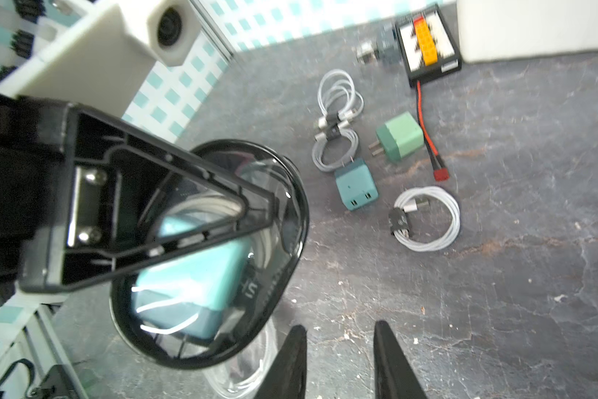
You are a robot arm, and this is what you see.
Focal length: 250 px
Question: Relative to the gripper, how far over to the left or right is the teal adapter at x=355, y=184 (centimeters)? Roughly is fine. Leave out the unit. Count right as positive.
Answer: +2

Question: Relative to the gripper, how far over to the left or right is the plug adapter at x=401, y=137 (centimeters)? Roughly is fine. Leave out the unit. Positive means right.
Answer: +7

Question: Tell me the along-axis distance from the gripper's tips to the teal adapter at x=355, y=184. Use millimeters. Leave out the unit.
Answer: 201

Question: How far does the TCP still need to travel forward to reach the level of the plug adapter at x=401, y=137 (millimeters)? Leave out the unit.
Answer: 227

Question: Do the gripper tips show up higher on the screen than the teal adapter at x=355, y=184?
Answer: no

